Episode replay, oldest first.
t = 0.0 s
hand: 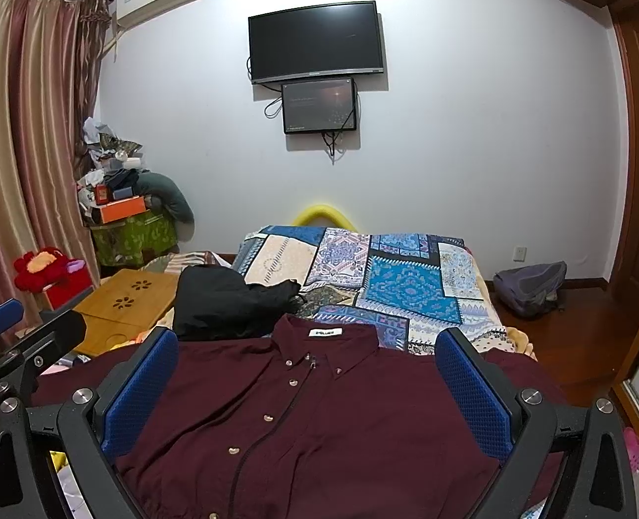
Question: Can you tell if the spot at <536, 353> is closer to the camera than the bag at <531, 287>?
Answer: Yes.

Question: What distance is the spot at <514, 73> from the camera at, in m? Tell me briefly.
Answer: 1.23 m or so.

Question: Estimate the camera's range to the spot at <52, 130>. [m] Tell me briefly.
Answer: It's about 1.24 m away.

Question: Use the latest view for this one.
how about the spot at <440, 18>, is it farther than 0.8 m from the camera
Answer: Yes.

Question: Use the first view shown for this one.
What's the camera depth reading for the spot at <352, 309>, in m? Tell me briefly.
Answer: 0.65 m or so.

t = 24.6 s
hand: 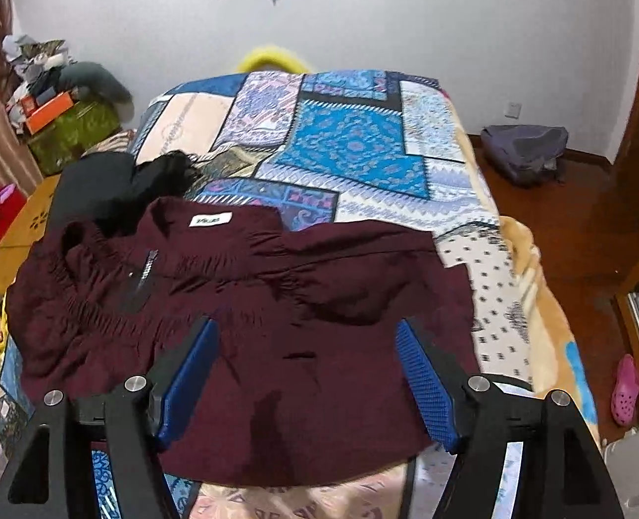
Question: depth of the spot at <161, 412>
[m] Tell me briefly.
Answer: Its depth is about 0.06 m.

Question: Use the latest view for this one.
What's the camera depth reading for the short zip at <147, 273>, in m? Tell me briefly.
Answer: Estimated at 0.32 m.

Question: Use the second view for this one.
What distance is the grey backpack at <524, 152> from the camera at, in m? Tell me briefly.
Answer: Close to 1.09 m.

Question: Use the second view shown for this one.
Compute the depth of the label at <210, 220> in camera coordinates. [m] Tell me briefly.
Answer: About 0.36 m from the camera.

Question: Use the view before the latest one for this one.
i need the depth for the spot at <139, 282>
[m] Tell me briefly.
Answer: About 1.00 m.

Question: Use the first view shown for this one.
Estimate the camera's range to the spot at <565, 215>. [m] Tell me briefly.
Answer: The depth is 1.47 m.

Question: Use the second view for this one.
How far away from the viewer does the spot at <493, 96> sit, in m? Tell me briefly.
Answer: It's roughly 1.21 m from the lens.

